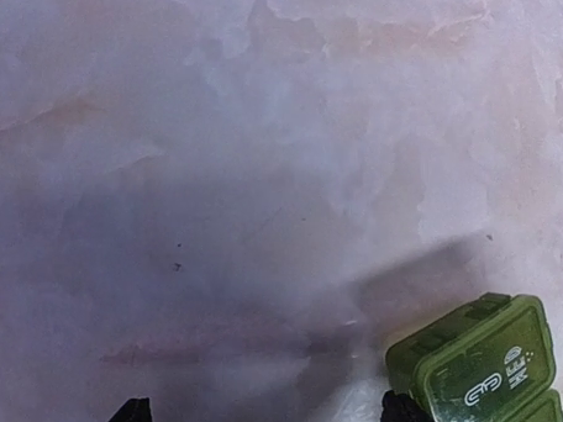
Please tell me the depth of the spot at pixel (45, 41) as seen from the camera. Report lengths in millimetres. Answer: That's 101 mm.
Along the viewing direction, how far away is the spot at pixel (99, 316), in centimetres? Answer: It's 10.0 cm away.
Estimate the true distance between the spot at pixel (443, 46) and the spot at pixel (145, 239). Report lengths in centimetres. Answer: I'd say 10.4 cm.
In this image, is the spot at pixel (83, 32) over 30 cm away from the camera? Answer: nope
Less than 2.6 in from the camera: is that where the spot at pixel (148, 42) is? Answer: nope
